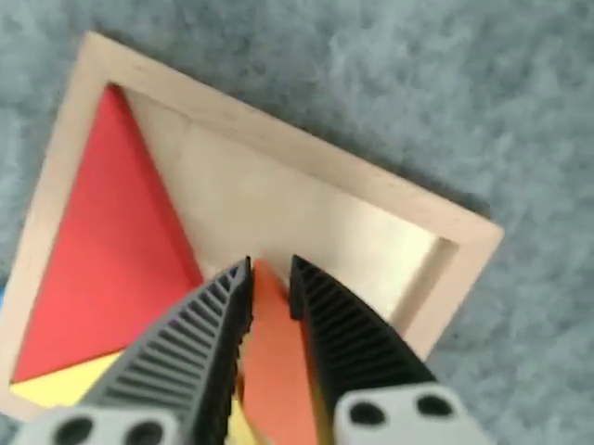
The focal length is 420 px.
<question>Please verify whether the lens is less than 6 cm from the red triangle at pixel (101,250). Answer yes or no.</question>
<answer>no</answer>
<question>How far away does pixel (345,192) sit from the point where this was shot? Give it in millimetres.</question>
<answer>112 mm</answer>
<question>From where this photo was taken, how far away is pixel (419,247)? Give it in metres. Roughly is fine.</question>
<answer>0.12 m</answer>
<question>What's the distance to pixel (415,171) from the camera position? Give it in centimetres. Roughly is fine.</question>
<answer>11 cm</answer>
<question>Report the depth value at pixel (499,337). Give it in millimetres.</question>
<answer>125 mm</answer>
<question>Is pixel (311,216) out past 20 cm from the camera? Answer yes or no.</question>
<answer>no</answer>
